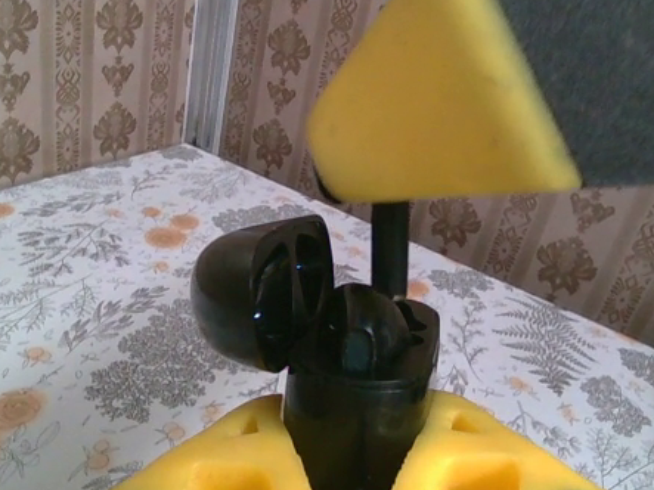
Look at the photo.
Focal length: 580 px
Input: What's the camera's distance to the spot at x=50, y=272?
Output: It's about 48.9 cm away.
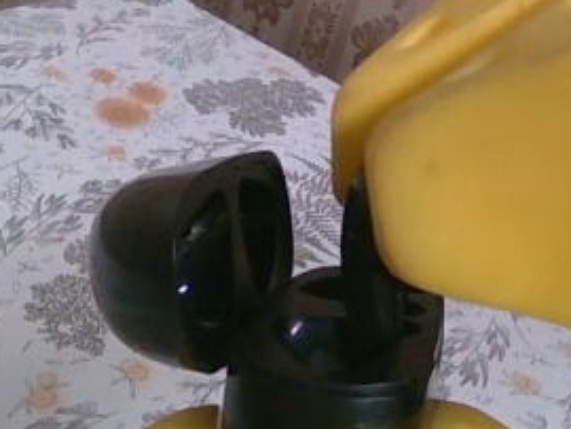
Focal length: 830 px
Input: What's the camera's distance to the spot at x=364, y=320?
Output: It's about 8.2 cm away.
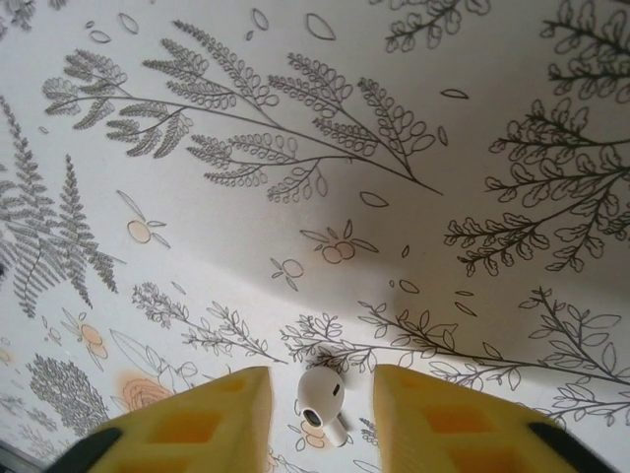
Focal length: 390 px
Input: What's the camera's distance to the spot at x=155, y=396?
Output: It's about 16.0 cm away.
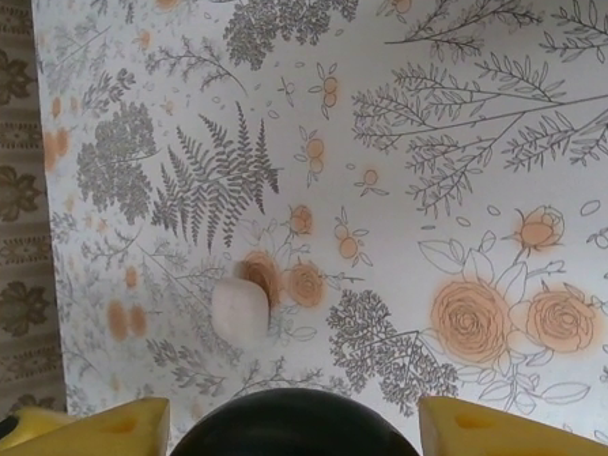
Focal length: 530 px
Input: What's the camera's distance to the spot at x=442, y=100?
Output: It's about 25.4 cm away.
